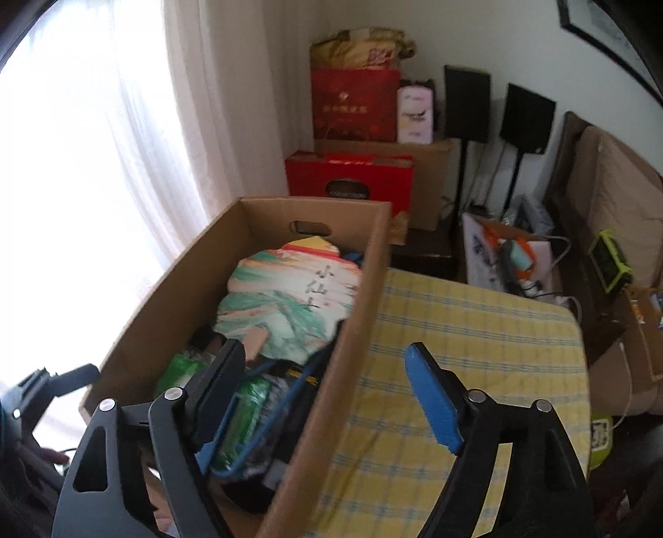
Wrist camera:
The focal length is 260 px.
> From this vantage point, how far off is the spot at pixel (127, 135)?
around 0.239 metres
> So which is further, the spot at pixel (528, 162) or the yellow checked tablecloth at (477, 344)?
the spot at pixel (528, 162)
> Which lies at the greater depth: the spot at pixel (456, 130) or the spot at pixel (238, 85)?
the spot at pixel (456, 130)
